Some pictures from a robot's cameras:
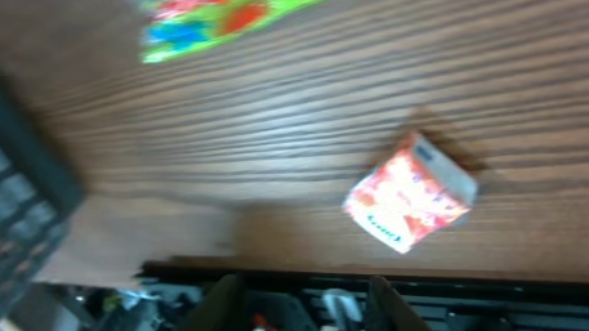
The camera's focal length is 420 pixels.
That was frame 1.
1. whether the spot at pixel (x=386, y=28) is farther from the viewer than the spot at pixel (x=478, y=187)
No
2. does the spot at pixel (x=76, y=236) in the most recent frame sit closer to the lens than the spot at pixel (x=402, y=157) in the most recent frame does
No
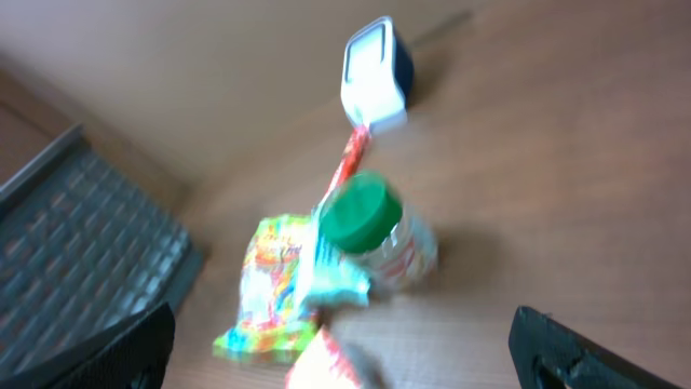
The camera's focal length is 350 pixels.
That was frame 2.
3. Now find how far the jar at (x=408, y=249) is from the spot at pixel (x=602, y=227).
12.3 cm
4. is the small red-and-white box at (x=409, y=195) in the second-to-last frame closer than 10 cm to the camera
No
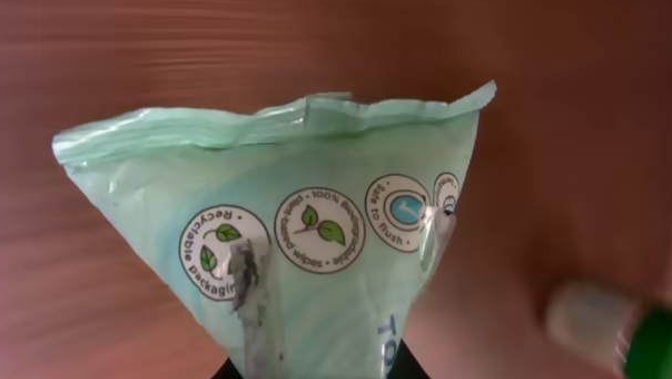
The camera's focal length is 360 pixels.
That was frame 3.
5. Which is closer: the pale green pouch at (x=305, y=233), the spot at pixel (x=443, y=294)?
The pale green pouch at (x=305, y=233)
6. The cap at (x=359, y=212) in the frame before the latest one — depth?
25.1 cm
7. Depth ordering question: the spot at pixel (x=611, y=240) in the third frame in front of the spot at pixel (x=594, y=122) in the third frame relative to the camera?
No
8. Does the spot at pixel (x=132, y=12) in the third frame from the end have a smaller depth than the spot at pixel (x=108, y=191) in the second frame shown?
Yes
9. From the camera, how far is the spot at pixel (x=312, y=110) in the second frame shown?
73.2 cm
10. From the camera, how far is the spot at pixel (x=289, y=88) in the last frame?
16.9 cm
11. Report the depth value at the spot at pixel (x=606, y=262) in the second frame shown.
20.6 cm
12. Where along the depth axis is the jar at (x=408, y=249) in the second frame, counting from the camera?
25.3 cm
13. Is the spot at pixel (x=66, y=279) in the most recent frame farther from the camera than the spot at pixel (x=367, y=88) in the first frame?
No
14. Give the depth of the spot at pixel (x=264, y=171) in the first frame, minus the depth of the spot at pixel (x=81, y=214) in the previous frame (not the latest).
-15.4 cm
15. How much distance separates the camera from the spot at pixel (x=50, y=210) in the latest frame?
13.1 cm
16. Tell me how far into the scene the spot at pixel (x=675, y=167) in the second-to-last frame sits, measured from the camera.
21.4 cm
